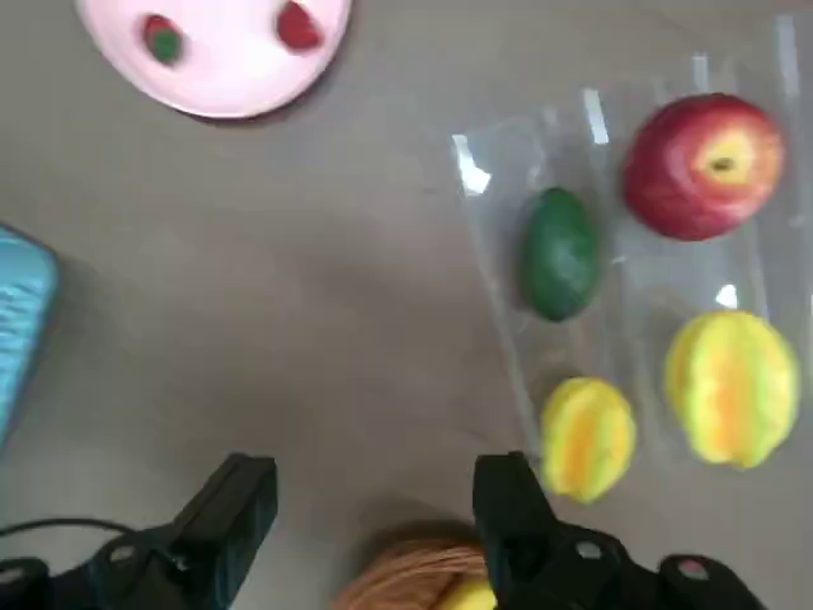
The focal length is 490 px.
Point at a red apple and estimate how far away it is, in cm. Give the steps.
Pixel: (699, 165)
Edge pixels: (652, 115), (751, 214)
Span in the image = sqrt((751 - 652)^2 + (214 - 115)^2) = 140 px
Physical span ≈ 7.6 cm
Distance = focal length * physical span / span in the image = 490 * 7.6 / 140 = 26.6 cm
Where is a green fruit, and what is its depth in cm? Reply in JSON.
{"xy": [560, 252], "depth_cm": 34.4}
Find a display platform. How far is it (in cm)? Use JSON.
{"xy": [610, 319], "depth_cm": 44.2}
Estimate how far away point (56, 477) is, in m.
0.482
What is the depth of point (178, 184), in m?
0.414
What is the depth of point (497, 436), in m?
0.470
